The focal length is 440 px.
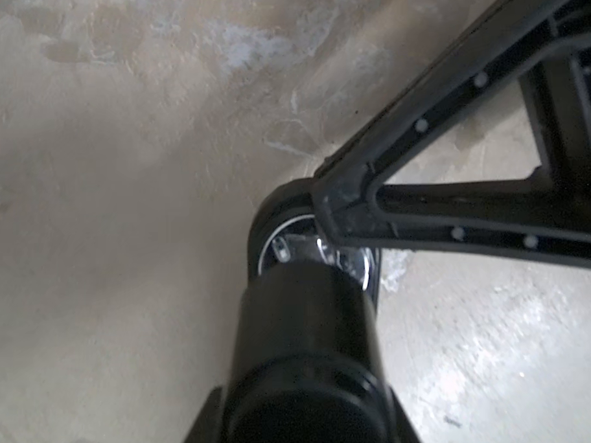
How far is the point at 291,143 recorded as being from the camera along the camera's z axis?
0.512 ft

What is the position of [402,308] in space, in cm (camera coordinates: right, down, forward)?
(4.0, 2.9, 16.6)

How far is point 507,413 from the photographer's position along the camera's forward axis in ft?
0.572

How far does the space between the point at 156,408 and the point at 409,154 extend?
0.405ft

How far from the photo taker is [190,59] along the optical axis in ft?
0.492

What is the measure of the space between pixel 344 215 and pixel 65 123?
105mm

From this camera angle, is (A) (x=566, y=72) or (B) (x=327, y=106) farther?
(B) (x=327, y=106)

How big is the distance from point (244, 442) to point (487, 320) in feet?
0.410

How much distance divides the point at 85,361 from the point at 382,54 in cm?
14.7

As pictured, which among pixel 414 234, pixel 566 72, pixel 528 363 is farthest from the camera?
pixel 528 363

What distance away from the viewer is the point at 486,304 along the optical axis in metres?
0.169

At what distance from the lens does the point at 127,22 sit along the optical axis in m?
0.147

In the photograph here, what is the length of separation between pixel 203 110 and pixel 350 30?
0.060 m

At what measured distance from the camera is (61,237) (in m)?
0.153

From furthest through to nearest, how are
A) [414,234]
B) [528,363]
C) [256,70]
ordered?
[528,363]
[256,70]
[414,234]

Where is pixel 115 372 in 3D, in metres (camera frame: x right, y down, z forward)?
(-0.063, 0.048, 0.159)

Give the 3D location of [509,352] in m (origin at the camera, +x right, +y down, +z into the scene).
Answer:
(0.081, 0.045, 0.172)

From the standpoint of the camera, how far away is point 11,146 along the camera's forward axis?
148 millimetres

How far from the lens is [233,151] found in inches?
6.09

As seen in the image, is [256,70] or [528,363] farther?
[528,363]

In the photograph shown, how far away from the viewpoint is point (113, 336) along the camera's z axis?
15.8cm
